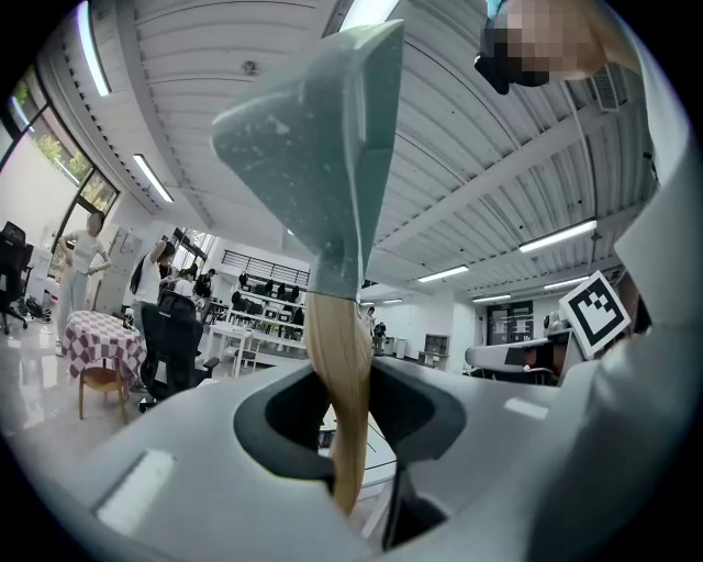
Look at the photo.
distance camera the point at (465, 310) 195 in.
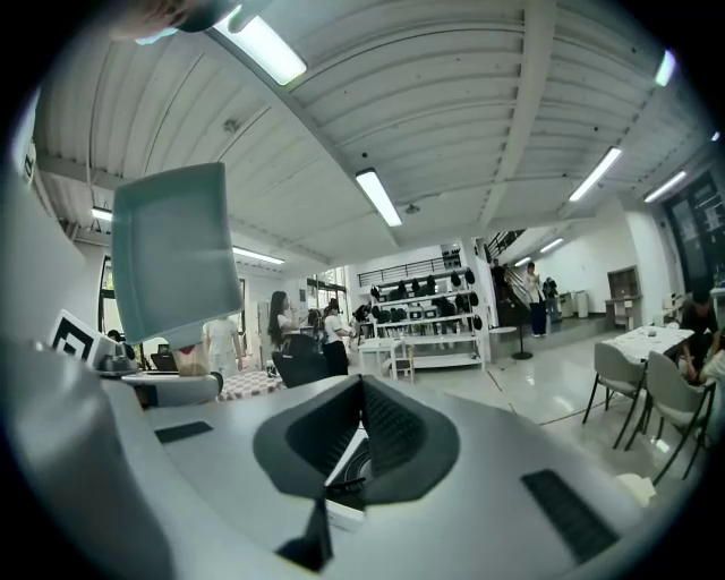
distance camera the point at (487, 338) 112 in.
